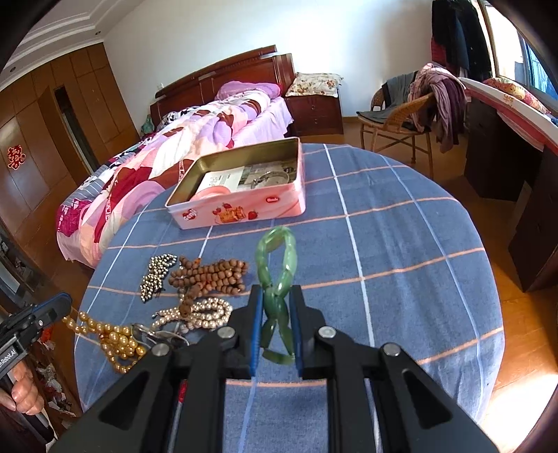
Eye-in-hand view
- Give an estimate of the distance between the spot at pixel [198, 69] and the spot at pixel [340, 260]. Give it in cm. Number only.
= 293.5
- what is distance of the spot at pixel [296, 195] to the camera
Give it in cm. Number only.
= 24.9
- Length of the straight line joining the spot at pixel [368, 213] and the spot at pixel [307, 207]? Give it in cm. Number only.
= 7.9
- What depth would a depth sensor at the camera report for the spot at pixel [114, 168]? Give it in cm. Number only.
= 107.8
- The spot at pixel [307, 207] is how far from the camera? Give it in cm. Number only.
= 27.3
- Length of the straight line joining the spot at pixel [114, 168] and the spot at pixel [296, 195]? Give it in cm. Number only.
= 141.7
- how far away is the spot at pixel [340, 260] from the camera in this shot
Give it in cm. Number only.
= 20.3
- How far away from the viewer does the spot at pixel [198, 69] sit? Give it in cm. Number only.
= 195.4
